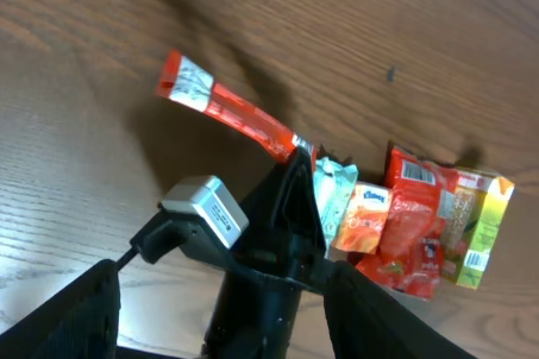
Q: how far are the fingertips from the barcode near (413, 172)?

15.5 inches

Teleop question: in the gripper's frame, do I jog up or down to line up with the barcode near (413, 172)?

down

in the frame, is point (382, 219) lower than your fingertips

no

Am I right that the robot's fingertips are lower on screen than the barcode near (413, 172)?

yes

